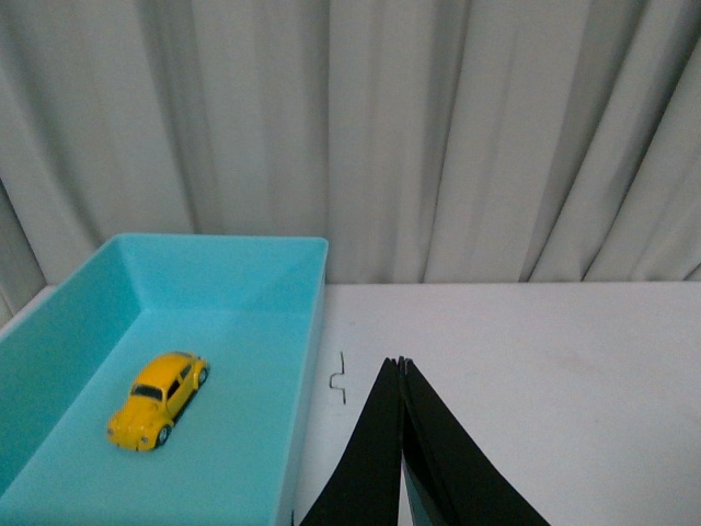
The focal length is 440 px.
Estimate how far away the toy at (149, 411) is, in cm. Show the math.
Actual size ≈ 9.4 cm
Edge pixels: (126, 447), (188, 353)
Size in pixels = √((188 − 126)² + (447 − 353)²) = 113 px
Distance from the camera = focal length × actual size ÷ size in pixels = 440 × 9.4 ÷ 113 = 36.6 cm
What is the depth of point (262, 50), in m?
0.420
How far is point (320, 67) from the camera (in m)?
0.432
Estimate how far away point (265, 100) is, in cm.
44.6
